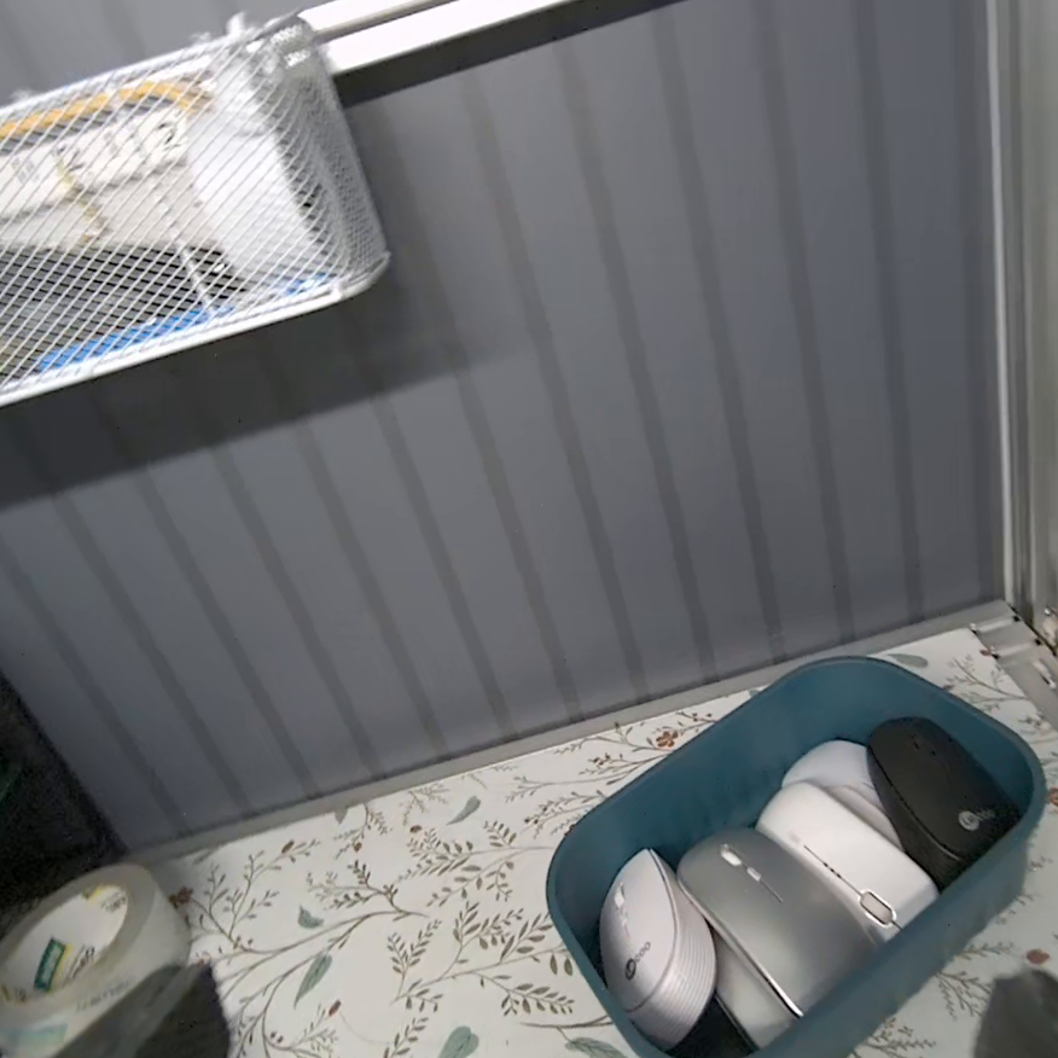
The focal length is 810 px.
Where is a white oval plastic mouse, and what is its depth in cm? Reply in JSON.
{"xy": [808, 821], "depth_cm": 44.5}
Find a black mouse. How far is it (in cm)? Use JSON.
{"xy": [946, 801], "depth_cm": 42.7}
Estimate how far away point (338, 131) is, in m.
0.416
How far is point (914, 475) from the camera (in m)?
0.584
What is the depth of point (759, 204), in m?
0.498
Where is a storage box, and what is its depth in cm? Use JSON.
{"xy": [703, 791], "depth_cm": 48.9}
